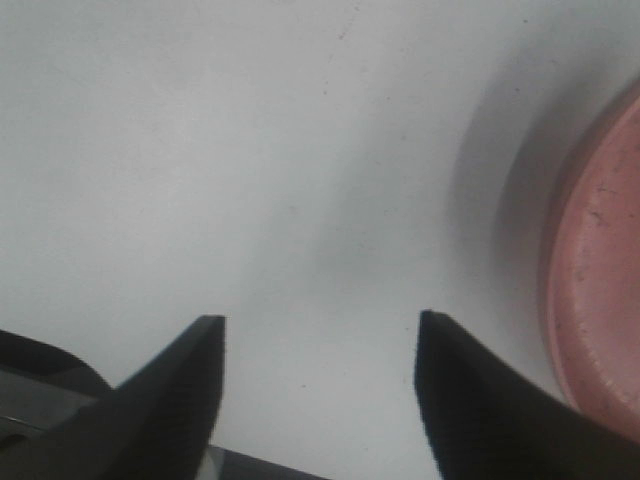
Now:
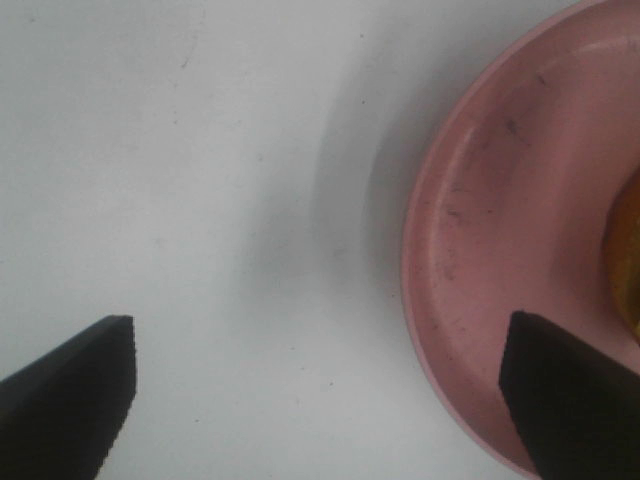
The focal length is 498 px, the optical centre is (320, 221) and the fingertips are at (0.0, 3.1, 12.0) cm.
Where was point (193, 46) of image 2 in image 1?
[353, 17]
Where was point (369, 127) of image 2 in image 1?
[519, 115]
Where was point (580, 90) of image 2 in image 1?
out of view
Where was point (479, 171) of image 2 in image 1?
[627, 173]
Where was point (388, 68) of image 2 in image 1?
[547, 57]
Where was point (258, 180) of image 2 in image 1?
[399, 159]
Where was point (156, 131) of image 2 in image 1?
[306, 100]
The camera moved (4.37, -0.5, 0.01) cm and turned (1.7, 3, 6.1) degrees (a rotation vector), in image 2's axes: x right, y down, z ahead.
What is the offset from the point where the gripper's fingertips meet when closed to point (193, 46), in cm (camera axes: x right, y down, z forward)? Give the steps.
In image 1: (353, 17)
Lens distortion: small
With the camera's turn undone = (353, 17) rotated by (-1.7, -3, -6.1) degrees = (306, 33)
Shift in x = 306 - 193 = 113 px
Pixels from centre = 306 - 320 = -14 px
Depth = (focal length * move right - pixels from centre * move ahead) / shift = (498 * 4.37 - (-14) * 0.01) / 113 = (2176.26 - (-0.14)) / 113 = 2176.4 / 113 = 19.3 cm
Right of the camera = (x - centre x) * depth / focal length = (193 - 320) * 19.3 / 498 = -4.9 cm
Down from the camera = (y - centre y) * depth / focal length = (46 - 221) * 19.3 / 498 = -6.8 cm
From the fingertips = (right, down, depth) - fingertips = (-4.9, -6.8, 19.3) - (0.0, 3.1, 12.0) = (-4.9, -9.9, 7.3) cm
Between the fingers? no
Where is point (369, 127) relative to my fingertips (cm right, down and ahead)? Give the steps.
In image 1: (519, 115)
Lens distortion: small
With the camera's turn undone = (519, 115) rotated by (-1.7, -3, -6.1) degrees = (477, 114)
Shift in x = 477 - 369 = 108 px
Pixels from centre = 477 - 320 = 157 px
Depth = (focal length * move right - pixels from centre * move ahead) / shift = (498 * 4.37 - 157 * 0.01) / 108 = (2176.26 - 1.57) / 108 = 2174.69 / 108 = 20.1 cm
Right of the camera = (x - centre x) * depth / focal length = (369 - 320) * 20.1 / 498 = 2.0 cm
Down from the camera = (y - centre y) * depth / focal length = (127 - 221) * 20.1 / 498 = -3.8 cm
From the fingertips = (right, down, depth) - fingertips = (2.0, -3.8, 20.1) - (0.0, 3.1, 12.0) = (2.0, -6.9, 8.1) cm
Between the fingers? no
